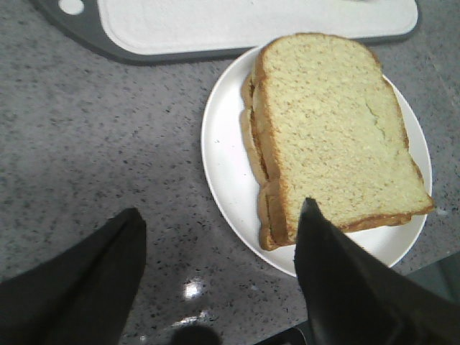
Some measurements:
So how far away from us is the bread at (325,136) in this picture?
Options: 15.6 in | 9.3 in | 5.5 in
9.3 in
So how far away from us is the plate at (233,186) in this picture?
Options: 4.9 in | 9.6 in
9.6 in
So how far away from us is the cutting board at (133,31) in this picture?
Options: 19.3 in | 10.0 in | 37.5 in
10.0 in
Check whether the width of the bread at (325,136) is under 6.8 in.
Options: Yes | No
Yes
